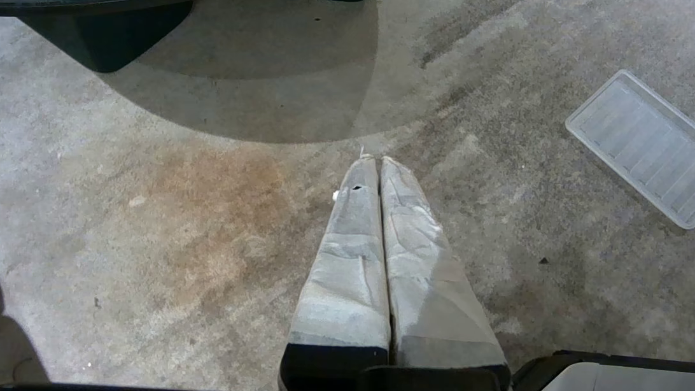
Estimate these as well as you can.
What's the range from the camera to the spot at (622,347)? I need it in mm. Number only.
636
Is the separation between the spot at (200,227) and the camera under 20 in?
no
